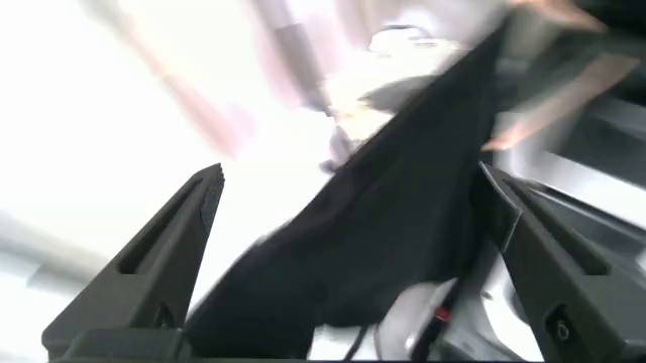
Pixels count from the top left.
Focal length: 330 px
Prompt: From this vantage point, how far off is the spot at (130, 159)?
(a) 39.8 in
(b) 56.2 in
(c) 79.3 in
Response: a

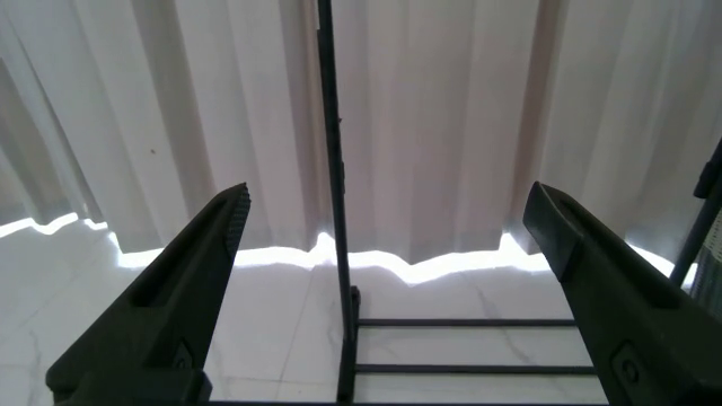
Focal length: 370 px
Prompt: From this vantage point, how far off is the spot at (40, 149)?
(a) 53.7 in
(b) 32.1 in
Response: a

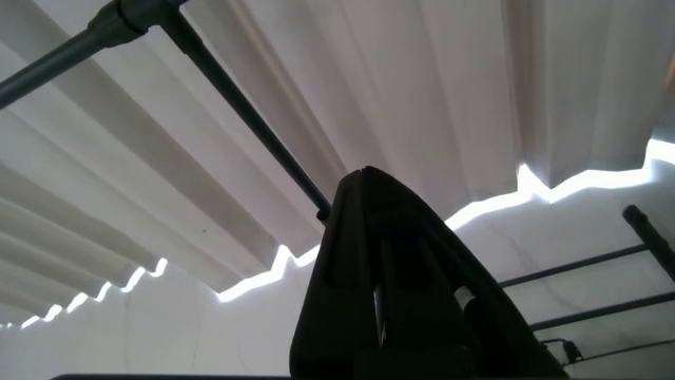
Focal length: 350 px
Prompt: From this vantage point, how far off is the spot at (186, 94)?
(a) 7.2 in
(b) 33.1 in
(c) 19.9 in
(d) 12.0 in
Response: b

